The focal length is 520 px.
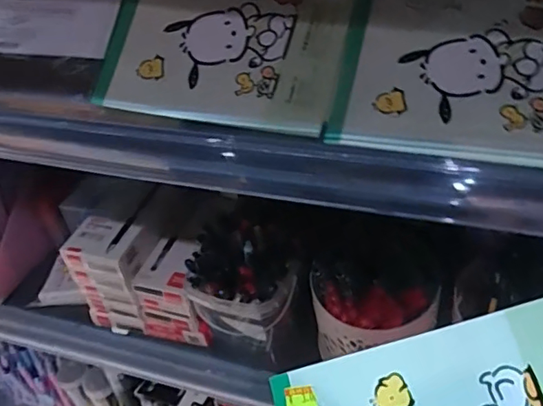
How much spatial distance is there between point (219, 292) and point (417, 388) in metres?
0.29

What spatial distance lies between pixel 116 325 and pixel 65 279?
0.11m

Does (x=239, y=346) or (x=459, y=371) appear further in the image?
(x=239, y=346)

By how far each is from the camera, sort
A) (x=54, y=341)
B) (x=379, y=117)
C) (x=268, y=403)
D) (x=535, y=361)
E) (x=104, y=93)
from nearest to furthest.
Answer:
1. (x=535, y=361)
2. (x=379, y=117)
3. (x=104, y=93)
4. (x=268, y=403)
5. (x=54, y=341)

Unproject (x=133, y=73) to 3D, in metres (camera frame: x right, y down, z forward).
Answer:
(-0.104, -0.099, 0.392)

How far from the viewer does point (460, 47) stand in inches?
13.33

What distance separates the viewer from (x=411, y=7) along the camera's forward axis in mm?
354

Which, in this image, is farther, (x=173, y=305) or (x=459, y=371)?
(x=173, y=305)

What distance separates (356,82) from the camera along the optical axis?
34.5 centimetres

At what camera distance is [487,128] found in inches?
12.34

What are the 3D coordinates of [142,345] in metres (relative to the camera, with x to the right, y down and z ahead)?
(-0.154, 0.169, 0.651)

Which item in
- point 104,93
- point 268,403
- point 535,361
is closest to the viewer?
point 535,361

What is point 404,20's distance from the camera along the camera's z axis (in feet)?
1.16

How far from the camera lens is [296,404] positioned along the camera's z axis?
293 mm

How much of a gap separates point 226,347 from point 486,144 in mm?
409

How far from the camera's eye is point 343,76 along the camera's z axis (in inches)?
13.76

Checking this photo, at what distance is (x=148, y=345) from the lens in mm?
648

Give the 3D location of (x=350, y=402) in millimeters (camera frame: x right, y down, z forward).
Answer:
(42, 104, 282)

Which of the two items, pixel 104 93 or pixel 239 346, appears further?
pixel 239 346

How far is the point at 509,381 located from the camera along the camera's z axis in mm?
269

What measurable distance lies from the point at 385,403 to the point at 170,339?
409 millimetres

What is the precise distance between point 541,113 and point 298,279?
0.30m

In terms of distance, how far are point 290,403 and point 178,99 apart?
8.56 inches
